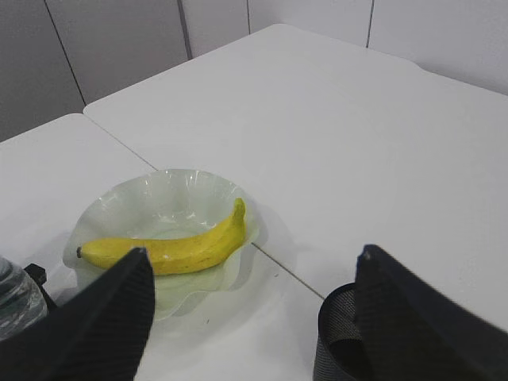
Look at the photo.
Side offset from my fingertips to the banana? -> Left: 6.0 cm
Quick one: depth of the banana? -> 45.1 cm
